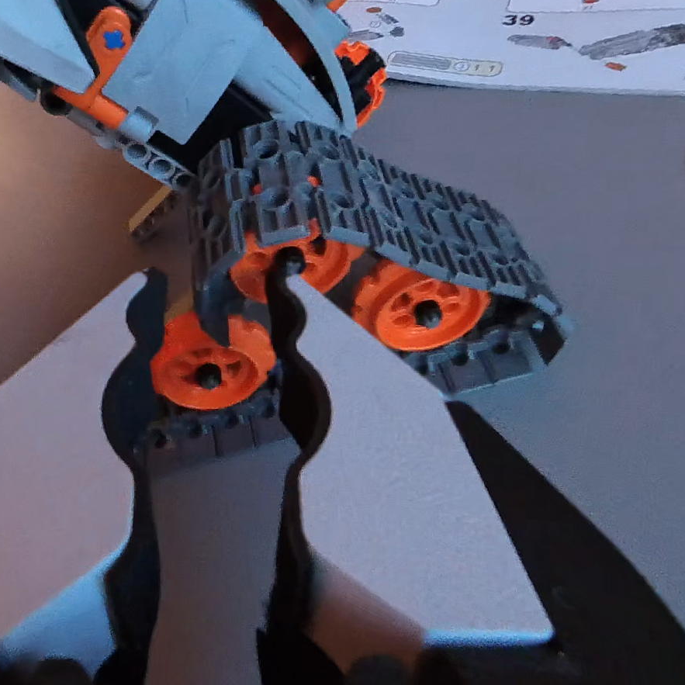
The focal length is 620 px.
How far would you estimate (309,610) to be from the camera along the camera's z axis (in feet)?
0.24

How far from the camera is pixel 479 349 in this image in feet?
0.62

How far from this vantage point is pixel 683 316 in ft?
0.66

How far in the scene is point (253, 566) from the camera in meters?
0.17

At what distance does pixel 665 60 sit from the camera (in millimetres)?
260

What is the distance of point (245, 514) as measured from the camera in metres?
0.18

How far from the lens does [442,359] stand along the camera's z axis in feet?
0.64

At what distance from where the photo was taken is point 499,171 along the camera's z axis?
24.3 cm

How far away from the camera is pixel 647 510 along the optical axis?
0.17 meters
